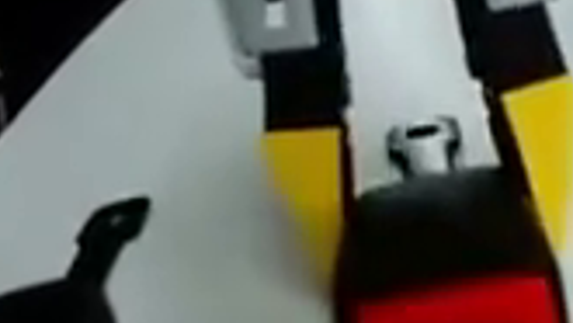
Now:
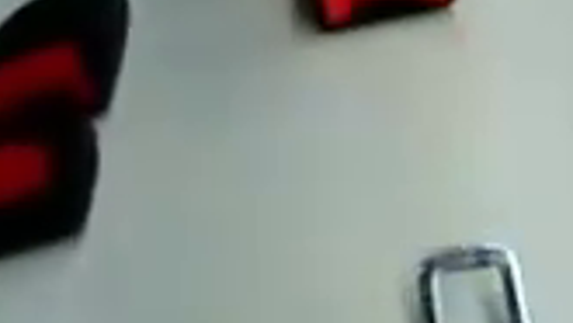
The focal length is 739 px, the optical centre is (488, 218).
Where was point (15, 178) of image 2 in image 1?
out of view
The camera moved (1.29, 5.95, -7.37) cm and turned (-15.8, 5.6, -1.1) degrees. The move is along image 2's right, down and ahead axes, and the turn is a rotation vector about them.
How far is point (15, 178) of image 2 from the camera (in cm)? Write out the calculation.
Match in image 1: out of view, so can't triangulate
Depth by eye ≈ 16.9 cm
